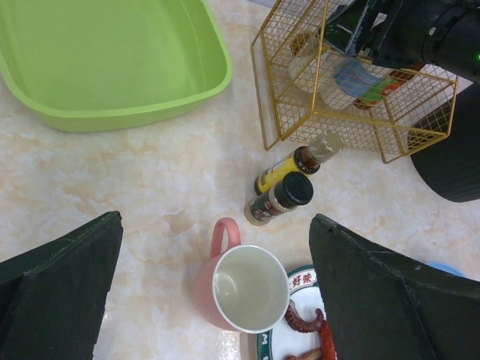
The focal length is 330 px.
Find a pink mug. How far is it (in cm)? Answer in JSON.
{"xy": [241, 286], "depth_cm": 38.2}
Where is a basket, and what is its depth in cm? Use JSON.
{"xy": [385, 106], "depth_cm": 60.0}
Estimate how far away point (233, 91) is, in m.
0.530
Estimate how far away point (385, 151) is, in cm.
60.5
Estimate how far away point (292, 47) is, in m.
0.567
